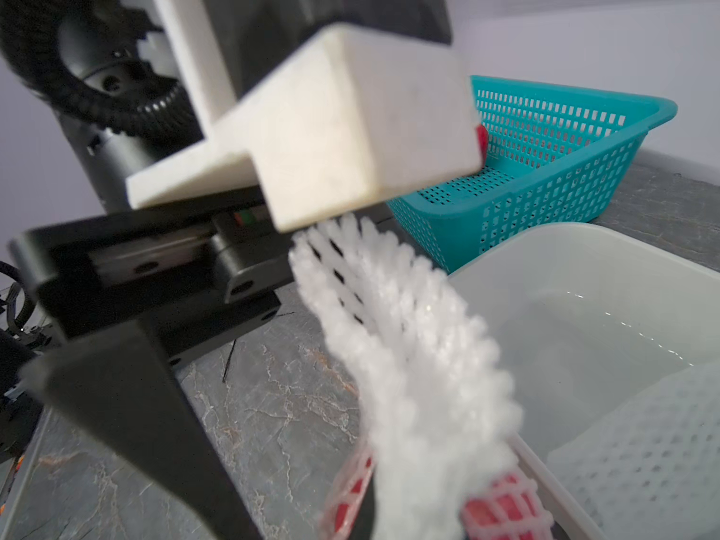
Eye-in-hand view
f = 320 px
The straight-line distance between the gripper tips and the white plastic tub at <602, 312> is 0.23 m.
